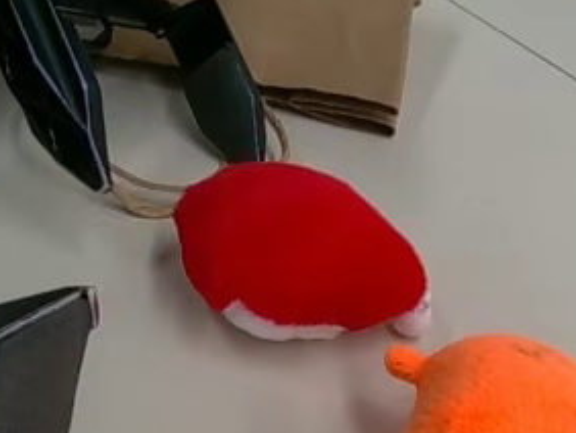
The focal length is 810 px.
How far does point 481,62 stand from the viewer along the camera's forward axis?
1.424 feet

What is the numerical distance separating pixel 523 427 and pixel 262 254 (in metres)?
0.082

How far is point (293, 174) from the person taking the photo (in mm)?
222

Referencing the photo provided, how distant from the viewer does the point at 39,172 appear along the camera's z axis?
277mm

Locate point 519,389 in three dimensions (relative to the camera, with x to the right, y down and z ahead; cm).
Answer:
(4.9, 3.7, 16.8)

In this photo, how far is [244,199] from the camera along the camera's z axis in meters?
0.216

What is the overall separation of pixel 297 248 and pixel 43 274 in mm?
80

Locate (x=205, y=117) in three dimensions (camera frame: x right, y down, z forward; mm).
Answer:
(-31, -37, 307)

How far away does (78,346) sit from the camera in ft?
0.322

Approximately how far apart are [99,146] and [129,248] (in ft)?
0.111

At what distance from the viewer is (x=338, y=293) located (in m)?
0.213

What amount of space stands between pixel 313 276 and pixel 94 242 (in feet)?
0.264

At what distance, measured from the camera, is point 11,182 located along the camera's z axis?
0.270m

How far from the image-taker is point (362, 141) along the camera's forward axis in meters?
0.334

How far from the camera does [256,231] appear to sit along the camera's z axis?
213mm

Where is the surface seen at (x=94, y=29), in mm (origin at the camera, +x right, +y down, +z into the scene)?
(-71, -68, 303)
